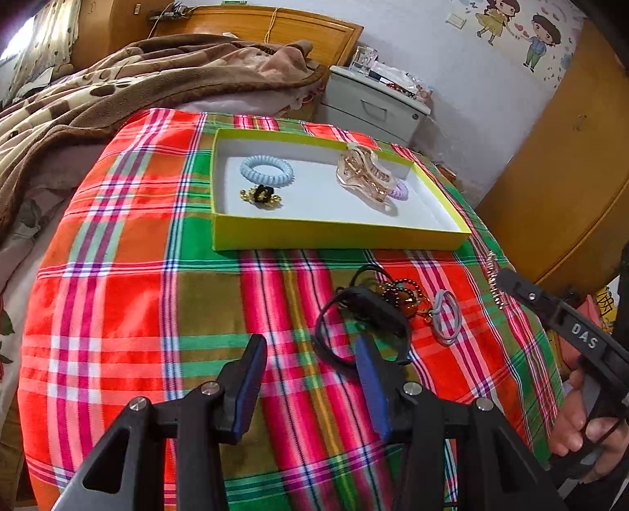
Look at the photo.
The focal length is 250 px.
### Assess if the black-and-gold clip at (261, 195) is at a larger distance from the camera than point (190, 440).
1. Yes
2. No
1

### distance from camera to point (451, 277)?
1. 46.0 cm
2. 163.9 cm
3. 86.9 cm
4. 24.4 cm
4

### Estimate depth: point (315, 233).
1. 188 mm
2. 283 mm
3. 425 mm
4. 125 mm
1

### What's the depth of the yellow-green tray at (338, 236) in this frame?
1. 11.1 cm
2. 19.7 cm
2

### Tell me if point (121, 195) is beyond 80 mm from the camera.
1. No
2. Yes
2

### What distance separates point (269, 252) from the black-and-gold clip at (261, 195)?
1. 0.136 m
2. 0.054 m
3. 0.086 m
2

